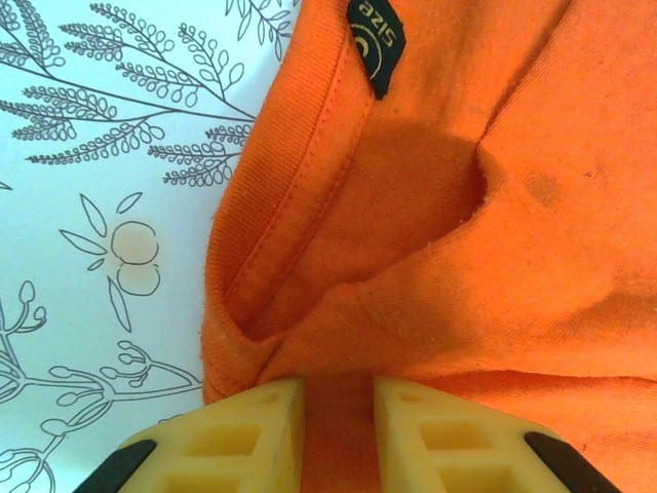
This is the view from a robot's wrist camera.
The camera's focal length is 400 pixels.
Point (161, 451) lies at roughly 6 cm from the camera.
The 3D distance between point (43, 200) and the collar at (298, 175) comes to 6 cm.
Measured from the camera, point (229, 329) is 8 cm away.
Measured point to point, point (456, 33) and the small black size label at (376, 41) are 2 cm apart.
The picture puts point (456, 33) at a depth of 9 cm.
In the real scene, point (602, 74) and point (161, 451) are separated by 12 cm, point to point.
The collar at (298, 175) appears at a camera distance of 9 cm.
